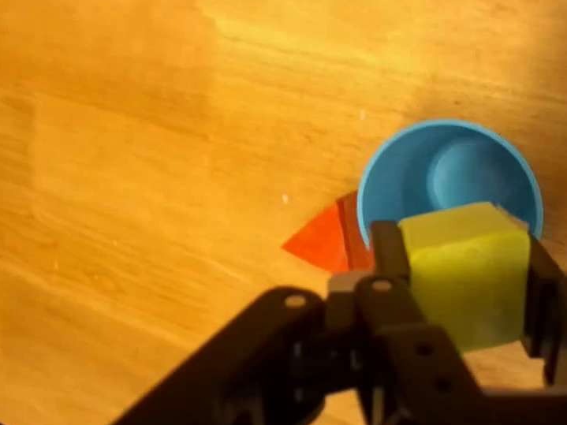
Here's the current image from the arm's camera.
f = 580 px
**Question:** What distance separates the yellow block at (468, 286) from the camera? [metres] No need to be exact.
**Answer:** 0.14m.

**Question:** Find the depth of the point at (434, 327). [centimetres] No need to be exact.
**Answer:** 10cm.

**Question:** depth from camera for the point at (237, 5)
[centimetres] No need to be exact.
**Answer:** 37cm.

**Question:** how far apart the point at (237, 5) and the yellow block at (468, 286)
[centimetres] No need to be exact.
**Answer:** 28cm.

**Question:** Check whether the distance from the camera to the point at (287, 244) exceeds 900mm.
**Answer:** No.

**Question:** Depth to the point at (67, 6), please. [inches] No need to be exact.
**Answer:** 17in.

